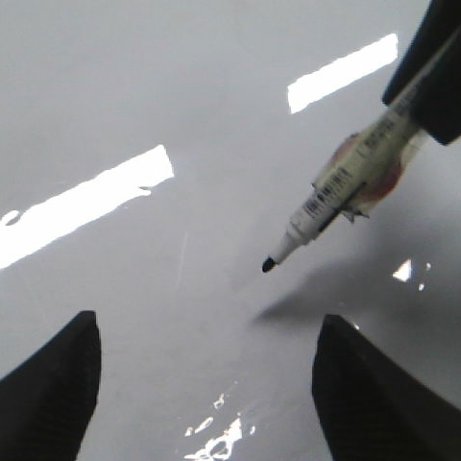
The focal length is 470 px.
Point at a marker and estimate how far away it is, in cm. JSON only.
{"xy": [365, 168], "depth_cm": 19.3}
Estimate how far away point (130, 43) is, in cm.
30.3
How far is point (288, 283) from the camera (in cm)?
25.1
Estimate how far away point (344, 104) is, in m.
0.33
